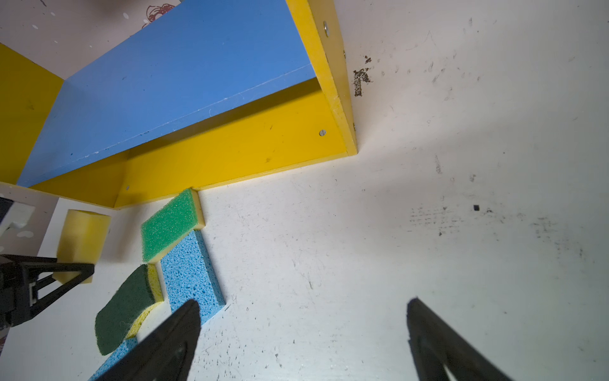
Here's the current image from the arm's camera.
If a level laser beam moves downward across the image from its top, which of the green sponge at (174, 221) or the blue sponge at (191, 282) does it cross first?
the green sponge

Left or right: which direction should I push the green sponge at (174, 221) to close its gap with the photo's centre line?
right

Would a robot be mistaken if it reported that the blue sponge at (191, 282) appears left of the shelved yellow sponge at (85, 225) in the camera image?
yes

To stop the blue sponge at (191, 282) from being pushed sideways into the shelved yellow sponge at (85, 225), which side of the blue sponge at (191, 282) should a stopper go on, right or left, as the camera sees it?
left

